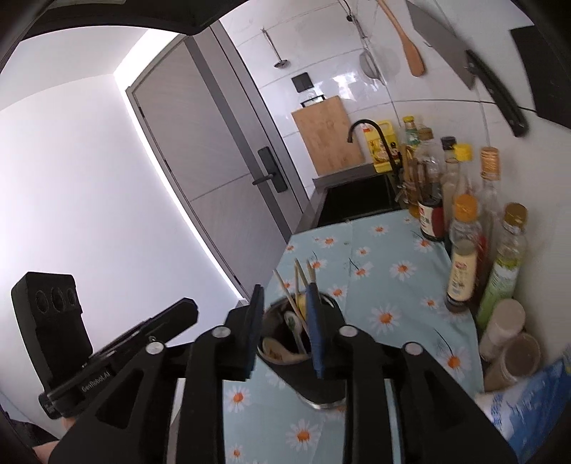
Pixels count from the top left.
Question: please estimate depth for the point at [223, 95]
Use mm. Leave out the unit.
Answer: 1019

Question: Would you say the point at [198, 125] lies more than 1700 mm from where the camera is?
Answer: nope

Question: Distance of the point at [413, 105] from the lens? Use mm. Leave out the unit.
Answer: 512

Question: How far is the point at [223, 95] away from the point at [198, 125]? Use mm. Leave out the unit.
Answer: 261

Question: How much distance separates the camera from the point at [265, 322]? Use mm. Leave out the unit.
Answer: 258

